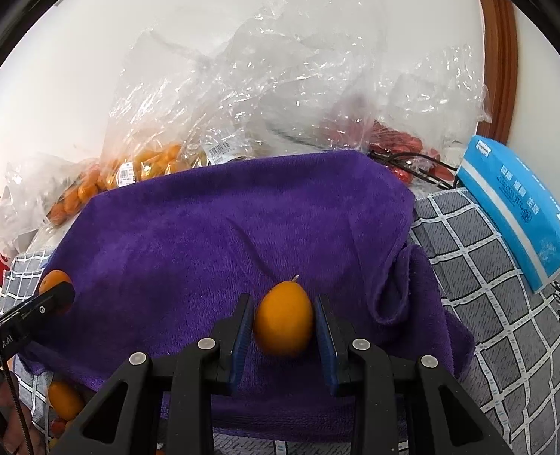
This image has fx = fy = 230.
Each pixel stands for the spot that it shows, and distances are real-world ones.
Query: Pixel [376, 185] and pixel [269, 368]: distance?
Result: 0.152 metres
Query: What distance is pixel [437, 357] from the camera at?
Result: 0.074 metres
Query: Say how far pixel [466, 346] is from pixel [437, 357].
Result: 0.033 metres
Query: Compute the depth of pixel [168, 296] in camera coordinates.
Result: 0.150 metres
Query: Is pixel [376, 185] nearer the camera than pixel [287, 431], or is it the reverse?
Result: Pixel [287, 431]
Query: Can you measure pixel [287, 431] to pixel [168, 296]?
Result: 0.124 metres
